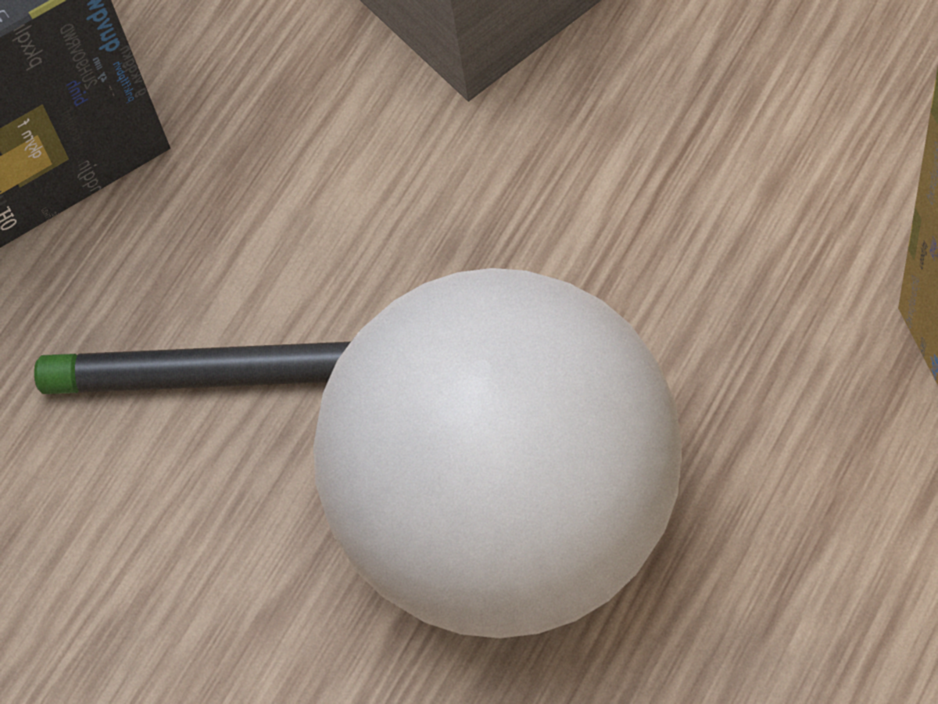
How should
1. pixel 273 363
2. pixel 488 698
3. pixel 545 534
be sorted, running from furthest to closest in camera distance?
1. pixel 273 363
2. pixel 488 698
3. pixel 545 534

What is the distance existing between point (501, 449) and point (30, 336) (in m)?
0.146

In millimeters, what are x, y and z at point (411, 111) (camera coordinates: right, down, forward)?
(-13, -56, 506)

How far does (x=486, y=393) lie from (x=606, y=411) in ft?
0.075

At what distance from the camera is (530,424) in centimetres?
38.8

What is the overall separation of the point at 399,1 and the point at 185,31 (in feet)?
0.190

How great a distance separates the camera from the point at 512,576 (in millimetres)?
395

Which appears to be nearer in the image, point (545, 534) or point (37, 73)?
point (545, 534)

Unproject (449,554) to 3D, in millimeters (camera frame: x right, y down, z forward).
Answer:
(-4, 37, 393)

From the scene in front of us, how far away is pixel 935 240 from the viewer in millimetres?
426

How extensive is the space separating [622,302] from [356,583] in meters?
0.086

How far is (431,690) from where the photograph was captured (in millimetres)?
440

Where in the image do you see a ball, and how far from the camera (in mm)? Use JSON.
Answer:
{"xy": [497, 453], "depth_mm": 387}

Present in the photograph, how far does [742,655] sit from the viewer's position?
437 millimetres

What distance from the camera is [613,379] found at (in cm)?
39.8

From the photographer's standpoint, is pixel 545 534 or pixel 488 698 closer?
pixel 545 534

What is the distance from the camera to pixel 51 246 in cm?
49.8

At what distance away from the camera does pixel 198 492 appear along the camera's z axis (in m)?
0.465
